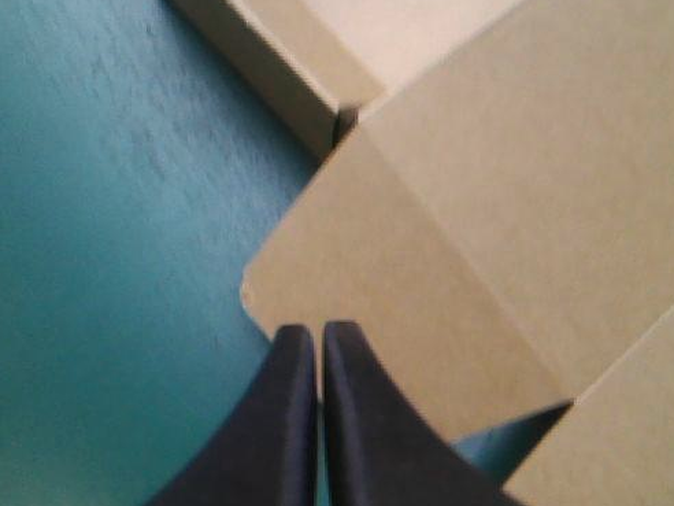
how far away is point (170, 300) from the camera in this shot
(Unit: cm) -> Estimated at 37.8 cm.
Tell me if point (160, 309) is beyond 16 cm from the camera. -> yep
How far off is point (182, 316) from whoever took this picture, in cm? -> It's 37.7 cm away.
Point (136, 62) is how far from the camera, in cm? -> The depth is 40.2 cm.
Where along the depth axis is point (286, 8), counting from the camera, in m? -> Depth: 0.364 m.
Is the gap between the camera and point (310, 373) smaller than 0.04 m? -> nope
